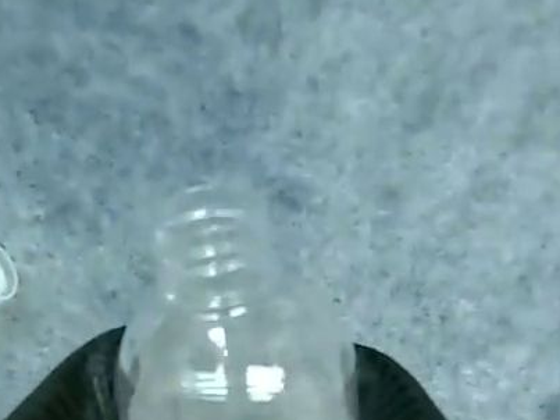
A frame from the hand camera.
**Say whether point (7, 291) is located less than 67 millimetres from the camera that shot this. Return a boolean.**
False

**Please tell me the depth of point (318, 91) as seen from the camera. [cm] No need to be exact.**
13 centimetres

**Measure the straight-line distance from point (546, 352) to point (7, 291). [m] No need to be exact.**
0.13 metres

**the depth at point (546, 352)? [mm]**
153 millimetres

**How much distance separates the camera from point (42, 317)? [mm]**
150 millimetres

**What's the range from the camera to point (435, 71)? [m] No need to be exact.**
0.13 metres

